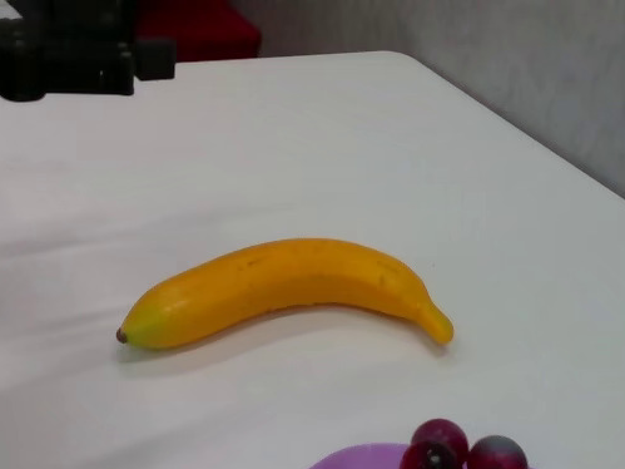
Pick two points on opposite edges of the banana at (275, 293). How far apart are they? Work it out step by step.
Actual size ≈ 17.2 cm
Endpoints: (142, 296), (428, 291)
Size in pixels = √((428 - 142)² + (296 - 291)²) = 286 px
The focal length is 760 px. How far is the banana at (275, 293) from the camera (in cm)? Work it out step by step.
Distance = focal length × actual size / size in pixels = 760 × 17.2 / 286 = 45.7 cm
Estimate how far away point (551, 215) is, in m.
0.636
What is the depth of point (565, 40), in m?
0.718
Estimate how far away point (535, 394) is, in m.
0.457
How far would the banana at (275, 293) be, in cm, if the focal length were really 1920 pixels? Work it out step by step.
Distance = focal length × actual size / size in pixels = 1920 × 17.2 / 286 = 115.5 cm
